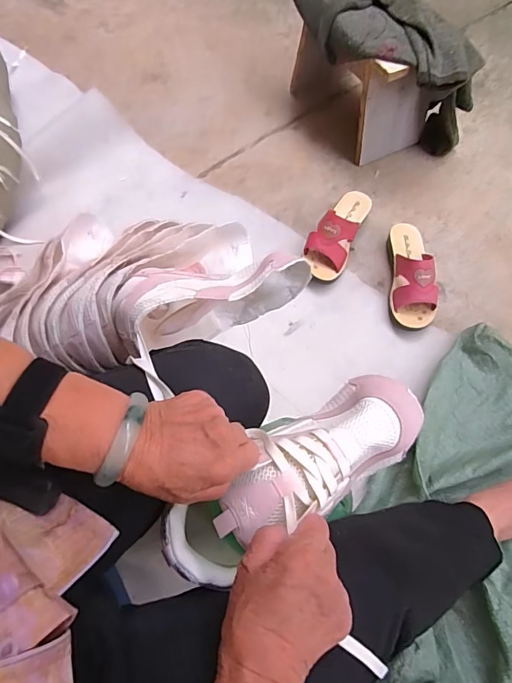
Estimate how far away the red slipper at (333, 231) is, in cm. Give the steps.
Edge pixels: (355, 190), (316, 279)
True span parallel to the image plane ≈ 19.6 cm
Span in pixels = √((355 - 316)² + (279 - 190)²) = 97 px
Focal length ≈ 430 px
Depth = focal length · true span / span in pixels = 430 · 19.6 / 97 = 86.9 cm
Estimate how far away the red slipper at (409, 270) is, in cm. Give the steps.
Edge pixels: (411, 224), (413, 330)
True span parallel to the image plane ≈ 20.2 cm
Span in pixels = √((413 - 411)² + (330 - 224)²) = 106 px
Depth = focal length · true span / span in pixels = 430 · 20.2 / 106 = 81.9 cm
